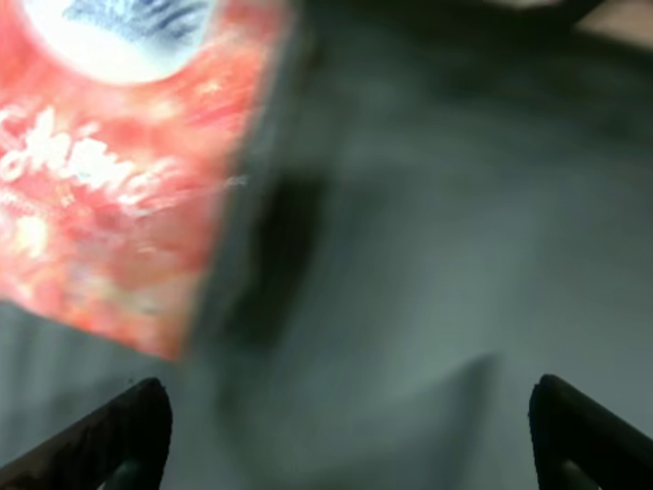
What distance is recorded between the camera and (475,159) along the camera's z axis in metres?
0.108

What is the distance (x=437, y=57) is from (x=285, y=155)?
0.144 ft

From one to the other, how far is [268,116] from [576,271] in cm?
8.8

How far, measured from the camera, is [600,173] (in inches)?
4.24

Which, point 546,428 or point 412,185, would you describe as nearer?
point 546,428

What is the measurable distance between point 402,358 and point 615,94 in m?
0.086

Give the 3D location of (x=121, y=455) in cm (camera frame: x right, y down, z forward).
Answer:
(-3.6, 3.7, 7.9)

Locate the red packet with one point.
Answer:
[108,162]

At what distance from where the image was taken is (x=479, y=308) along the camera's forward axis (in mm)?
114

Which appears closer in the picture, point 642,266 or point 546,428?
point 546,428

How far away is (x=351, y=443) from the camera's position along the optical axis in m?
0.120

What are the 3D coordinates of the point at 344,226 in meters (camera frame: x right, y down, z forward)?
(0.005, -0.005, 0.112)

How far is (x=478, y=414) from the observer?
0.385 feet

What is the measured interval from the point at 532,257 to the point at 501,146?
3.0 centimetres

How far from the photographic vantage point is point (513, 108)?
0.106 m

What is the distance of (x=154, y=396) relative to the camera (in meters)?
0.091

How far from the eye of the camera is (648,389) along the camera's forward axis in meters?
0.115
